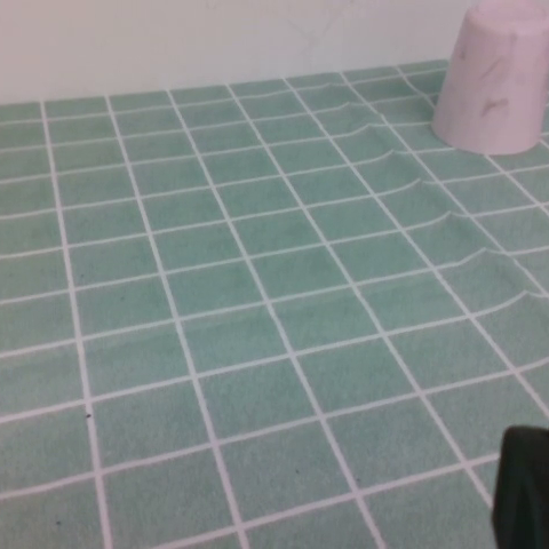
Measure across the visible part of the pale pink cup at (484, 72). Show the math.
Physical span: about 6.3 cm
Edge pixels: (448, 66), (548, 84)
Span in pixels = sqrt((548 - 448)^2 + (84 - 66)^2) = 102 px
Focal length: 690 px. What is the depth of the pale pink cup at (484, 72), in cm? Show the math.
Depth = focal length * physical span / span in pixels = 690 * 6.3 / 102 = 42.6 cm
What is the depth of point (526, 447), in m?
0.10
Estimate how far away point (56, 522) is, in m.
0.25
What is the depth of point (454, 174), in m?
0.43
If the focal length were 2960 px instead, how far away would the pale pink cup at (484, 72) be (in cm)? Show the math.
Depth = focal length * physical span / span in pixels = 2960 * 6.3 / 102 = 182.8 cm
